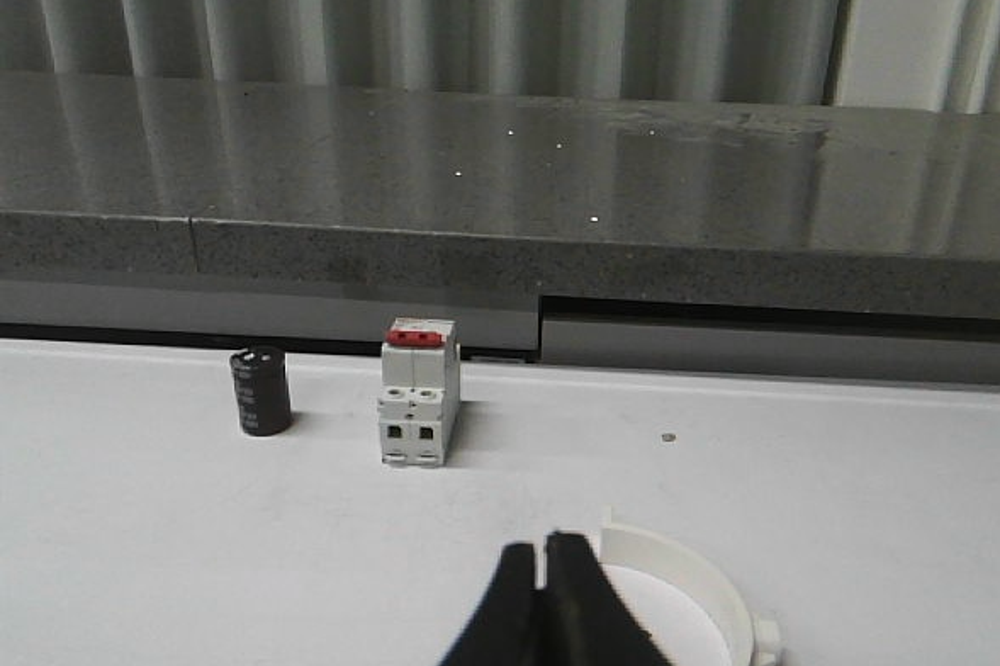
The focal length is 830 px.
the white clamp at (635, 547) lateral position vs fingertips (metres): 0.04 to the right
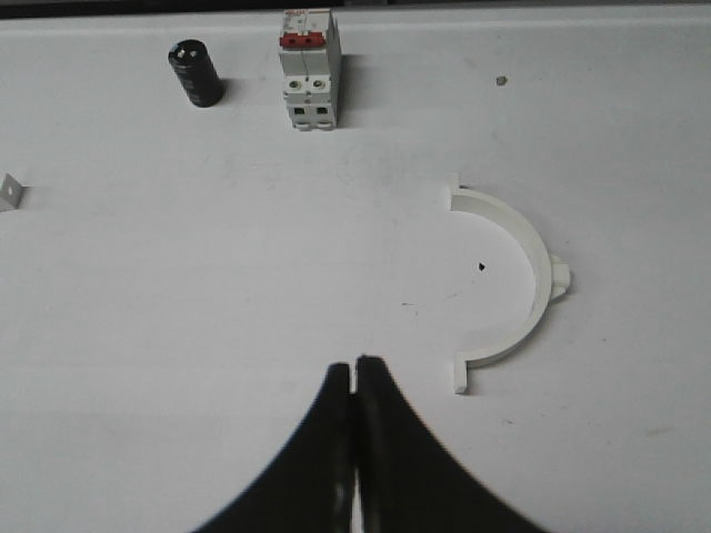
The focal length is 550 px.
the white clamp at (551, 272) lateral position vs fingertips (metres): 0.12 to the right
